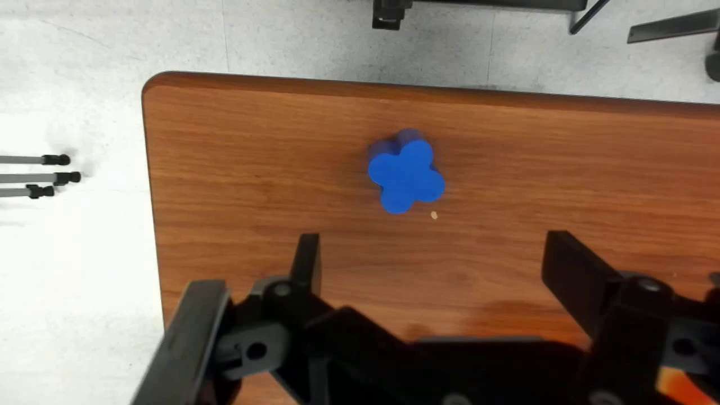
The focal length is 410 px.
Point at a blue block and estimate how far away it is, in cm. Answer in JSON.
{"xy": [406, 176], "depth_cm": 22.5}
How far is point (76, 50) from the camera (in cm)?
98.5
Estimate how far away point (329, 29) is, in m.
0.954
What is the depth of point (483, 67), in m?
0.956
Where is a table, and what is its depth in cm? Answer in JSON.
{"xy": [253, 168], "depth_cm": 26.7}
